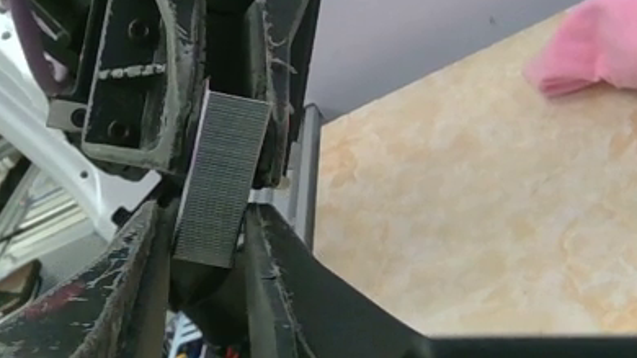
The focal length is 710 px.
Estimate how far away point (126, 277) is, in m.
0.099
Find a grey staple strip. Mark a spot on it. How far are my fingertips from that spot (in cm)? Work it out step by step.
Where the fingertips would meet: pixel (210, 215), depth ≈ 14.9 cm
Grey staple strip: pixel (231, 133), depth ≈ 13.4 cm
Ahead = object depth − fingertip depth = 13.4 − 14.9 = -1.5 cm
Right of the fingertips ≈ 0.4 cm
Down from the fingertips ≈ -1.8 cm
Total distance = √(ahead² + right² + down²) = √((-1.5)² + 0.4² + (-1.8)²) = 2.4 cm
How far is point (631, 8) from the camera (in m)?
0.486
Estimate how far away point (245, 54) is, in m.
0.171
